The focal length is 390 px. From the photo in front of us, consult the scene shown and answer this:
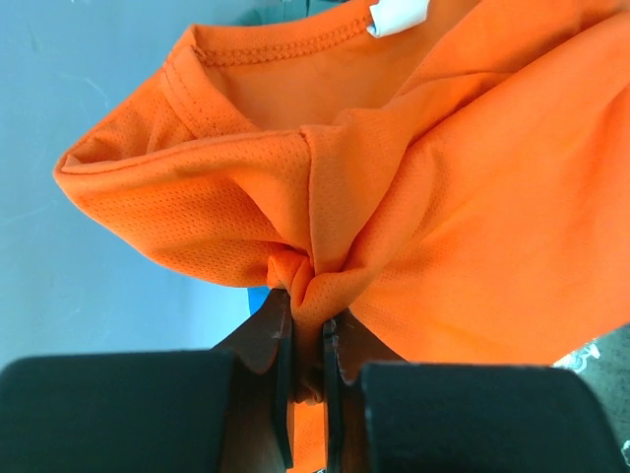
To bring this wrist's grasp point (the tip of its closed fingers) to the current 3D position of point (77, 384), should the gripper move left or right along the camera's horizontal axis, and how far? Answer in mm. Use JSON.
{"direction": "left", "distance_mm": 18}

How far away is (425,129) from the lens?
16.2 centimetres

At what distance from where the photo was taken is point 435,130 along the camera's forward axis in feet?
0.54

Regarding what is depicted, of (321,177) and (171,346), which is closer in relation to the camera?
(321,177)

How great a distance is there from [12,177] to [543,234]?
0.26 m

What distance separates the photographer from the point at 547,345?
21.7 centimetres

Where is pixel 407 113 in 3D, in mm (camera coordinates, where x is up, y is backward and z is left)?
(49, -150, -35)

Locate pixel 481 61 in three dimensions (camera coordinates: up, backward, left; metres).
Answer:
(0.085, -0.180, -0.078)

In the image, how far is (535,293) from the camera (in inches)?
8.29

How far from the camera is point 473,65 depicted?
0.18m

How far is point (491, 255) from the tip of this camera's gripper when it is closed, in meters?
0.11

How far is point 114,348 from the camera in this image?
24.1 cm

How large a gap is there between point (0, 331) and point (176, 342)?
0.13 metres

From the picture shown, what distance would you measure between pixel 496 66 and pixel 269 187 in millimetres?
141

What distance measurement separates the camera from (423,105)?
0.16 metres

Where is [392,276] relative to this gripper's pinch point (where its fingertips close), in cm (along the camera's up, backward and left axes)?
(0.3, -2.6, -3.6)

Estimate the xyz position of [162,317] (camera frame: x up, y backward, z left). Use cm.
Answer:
(-5.6, -27.6, 11.1)

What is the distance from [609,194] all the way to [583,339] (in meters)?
0.08

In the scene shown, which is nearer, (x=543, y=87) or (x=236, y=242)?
(x=236, y=242)

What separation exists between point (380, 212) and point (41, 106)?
162mm

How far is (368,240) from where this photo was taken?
0.406 feet

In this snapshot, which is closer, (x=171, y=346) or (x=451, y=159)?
(x=451, y=159)

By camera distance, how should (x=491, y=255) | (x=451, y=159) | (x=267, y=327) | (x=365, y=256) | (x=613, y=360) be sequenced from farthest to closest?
(x=613, y=360) → (x=491, y=255) → (x=451, y=159) → (x=365, y=256) → (x=267, y=327)

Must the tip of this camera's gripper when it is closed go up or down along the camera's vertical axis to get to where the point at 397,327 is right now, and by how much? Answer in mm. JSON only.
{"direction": "down", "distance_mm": 21}

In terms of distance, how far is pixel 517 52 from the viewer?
0.19m

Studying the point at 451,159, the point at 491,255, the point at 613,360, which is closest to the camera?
the point at 451,159

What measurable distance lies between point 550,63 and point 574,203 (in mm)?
77
